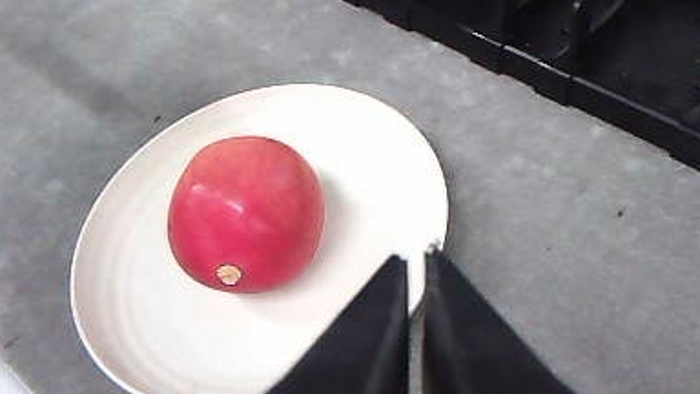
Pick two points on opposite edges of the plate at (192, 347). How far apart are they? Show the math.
Real size ≈ 20.3 cm
Edges: (83, 339), (424, 139)
Size in the image = √((424 − 83)² + (339 − 139)²) = 395 px
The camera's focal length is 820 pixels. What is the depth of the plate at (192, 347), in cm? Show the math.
Depth = focal length × real size / size in the image = 820 × 20.3 / 395 = 42.1 cm
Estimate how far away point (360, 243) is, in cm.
44.8
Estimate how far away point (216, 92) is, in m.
0.551
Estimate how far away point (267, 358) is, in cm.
40.9
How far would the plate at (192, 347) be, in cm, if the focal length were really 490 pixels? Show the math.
Depth = focal length × real size / size in the image = 490 × 20.3 / 395 = 25.2 cm
